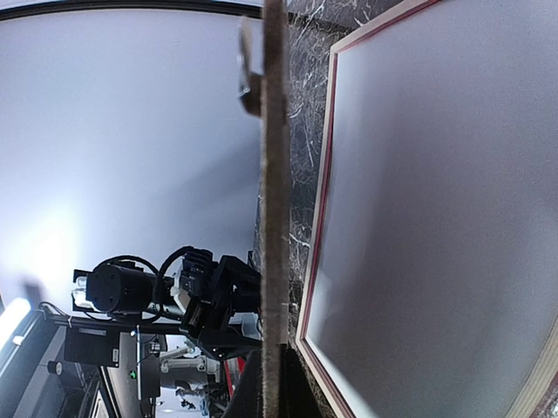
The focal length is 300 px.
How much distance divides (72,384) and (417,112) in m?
5.14

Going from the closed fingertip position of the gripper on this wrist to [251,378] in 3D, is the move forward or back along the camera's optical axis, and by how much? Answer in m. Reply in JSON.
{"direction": "back", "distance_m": 0.020}

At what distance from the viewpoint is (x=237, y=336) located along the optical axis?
12.62 inches

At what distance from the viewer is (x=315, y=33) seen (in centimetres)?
45.6

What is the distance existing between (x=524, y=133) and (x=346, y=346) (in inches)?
11.36

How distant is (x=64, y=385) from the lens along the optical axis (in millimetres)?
3104

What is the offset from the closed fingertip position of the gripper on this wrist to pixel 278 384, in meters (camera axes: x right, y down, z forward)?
(0.002, -0.006, -0.024)

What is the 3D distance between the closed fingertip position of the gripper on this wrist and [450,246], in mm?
164

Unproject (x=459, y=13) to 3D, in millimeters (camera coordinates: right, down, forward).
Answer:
(146, -152, 165)

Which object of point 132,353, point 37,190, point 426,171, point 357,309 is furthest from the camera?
point 132,353

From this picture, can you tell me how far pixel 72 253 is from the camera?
783mm

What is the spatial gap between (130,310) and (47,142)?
69.2cm

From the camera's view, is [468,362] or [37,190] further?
[37,190]

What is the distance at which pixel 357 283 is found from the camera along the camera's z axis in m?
0.32

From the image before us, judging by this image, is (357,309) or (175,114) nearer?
(357,309)

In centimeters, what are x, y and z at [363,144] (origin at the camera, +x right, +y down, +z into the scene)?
(10.2, -7.2, 31.7)

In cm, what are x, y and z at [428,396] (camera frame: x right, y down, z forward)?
(12.6, 15.0, 18.5)

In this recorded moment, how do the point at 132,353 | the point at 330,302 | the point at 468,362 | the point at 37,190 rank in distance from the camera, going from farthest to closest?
1. the point at 132,353
2. the point at 37,190
3. the point at 330,302
4. the point at 468,362

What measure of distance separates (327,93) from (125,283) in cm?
36.1

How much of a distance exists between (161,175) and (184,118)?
17.1 cm

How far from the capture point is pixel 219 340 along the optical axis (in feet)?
1.02

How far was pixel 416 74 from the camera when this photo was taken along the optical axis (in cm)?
22.5

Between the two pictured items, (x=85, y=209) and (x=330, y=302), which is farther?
(x=85, y=209)

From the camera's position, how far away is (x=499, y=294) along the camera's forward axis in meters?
0.14

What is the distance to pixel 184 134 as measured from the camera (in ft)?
2.59

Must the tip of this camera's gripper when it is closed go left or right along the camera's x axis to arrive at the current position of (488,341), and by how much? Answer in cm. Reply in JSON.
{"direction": "right", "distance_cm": 14.0}

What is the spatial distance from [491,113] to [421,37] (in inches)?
4.25
